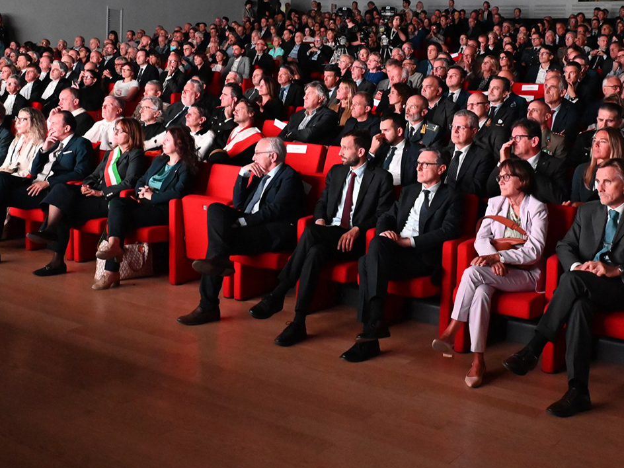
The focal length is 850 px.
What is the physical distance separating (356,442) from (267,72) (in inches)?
254

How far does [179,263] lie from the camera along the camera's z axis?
5.31 meters

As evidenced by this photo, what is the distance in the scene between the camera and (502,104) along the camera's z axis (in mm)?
6322

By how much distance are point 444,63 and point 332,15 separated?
7.28 meters

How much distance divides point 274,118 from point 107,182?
242 cm

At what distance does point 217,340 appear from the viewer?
167 inches

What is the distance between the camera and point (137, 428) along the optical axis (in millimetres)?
3131

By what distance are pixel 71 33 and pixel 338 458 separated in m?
15.9

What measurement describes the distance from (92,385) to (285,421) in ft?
2.84

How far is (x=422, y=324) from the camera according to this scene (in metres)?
4.57

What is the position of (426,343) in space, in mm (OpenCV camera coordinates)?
(571, 546, 4255)

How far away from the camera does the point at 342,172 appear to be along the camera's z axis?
4.82m

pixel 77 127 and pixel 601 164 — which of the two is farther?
pixel 77 127

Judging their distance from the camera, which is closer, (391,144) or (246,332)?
(246,332)

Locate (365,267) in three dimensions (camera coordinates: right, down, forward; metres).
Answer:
(0.27, 0.16, 4.20)

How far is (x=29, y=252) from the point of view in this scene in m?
6.08

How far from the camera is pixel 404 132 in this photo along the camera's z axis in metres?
6.02

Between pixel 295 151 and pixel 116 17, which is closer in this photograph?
pixel 295 151

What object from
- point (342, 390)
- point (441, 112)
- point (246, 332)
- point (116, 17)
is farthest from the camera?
point (116, 17)

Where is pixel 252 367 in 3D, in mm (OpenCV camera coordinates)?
(-264, 595, 3829)

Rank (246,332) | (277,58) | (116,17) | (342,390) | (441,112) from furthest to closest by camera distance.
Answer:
(116,17) → (277,58) → (441,112) → (246,332) → (342,390)

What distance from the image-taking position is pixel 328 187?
4829 mm

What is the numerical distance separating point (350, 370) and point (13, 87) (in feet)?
20.0
